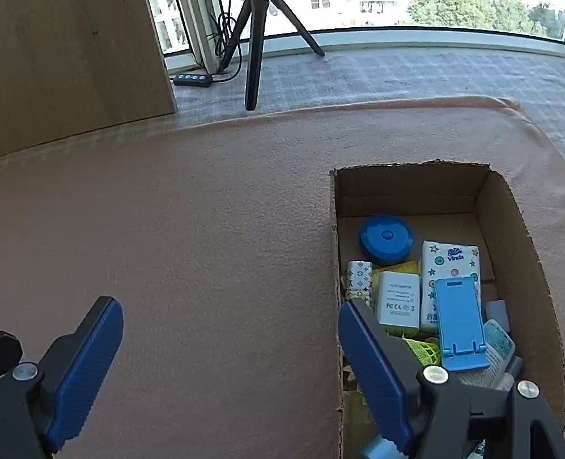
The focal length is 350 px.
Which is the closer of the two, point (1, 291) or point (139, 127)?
point (1, 291)

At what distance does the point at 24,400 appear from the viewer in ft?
0.181

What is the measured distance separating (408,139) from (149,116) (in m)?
0.371

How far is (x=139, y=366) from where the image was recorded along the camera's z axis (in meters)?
0.269

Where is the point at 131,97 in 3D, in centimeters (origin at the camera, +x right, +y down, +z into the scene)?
(-21.8, -19.5, 45.4)

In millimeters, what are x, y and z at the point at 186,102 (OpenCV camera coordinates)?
(-144, -195, 498)

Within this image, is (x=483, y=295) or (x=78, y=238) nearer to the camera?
(x=483, y=295)

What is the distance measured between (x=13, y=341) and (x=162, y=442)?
16.8 centimetres

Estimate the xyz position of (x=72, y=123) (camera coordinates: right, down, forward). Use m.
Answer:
(-0.331, -0.169, 0.466)

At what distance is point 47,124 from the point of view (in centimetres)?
45.8

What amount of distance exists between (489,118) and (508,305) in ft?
0.975

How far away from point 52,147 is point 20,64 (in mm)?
153

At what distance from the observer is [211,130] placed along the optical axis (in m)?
0.445

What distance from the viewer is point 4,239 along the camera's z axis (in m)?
0.361

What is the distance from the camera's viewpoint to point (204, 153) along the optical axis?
41.8 centimetres

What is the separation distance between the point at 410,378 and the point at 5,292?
1.406 ft

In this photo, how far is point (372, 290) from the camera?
281 mm

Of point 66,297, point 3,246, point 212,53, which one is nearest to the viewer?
point 66,297

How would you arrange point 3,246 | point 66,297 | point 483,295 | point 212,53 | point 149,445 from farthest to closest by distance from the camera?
1. point 212,53
2. point 3,246
3. point 66,297
4. point 483,295
5. point 149,445

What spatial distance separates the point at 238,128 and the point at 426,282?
0.304m

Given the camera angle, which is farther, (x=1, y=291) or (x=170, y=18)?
(x=170, y=18)

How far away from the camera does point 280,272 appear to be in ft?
1.043

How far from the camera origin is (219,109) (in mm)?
478
